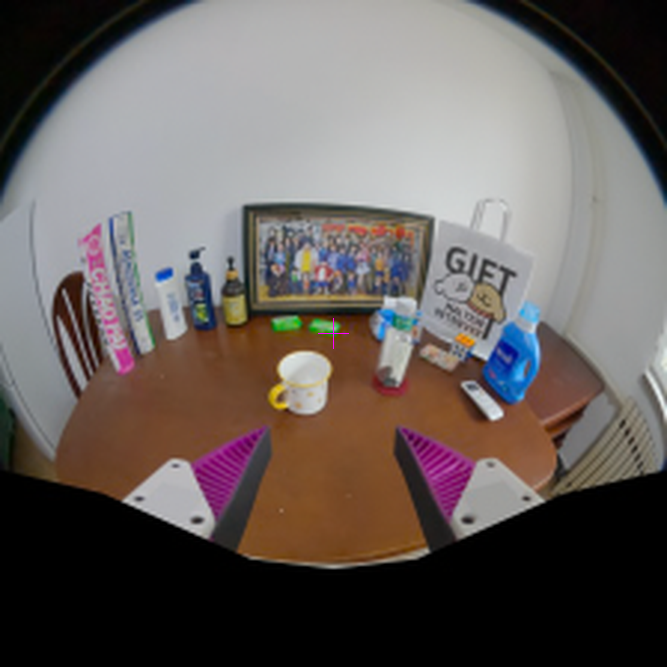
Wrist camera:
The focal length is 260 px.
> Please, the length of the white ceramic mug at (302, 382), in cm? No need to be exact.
12
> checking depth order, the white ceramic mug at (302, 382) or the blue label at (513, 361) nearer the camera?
white ceramic mug
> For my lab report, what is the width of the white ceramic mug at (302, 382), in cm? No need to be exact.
8
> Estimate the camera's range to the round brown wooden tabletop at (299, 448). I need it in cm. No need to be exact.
42
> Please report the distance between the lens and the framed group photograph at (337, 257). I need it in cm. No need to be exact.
77
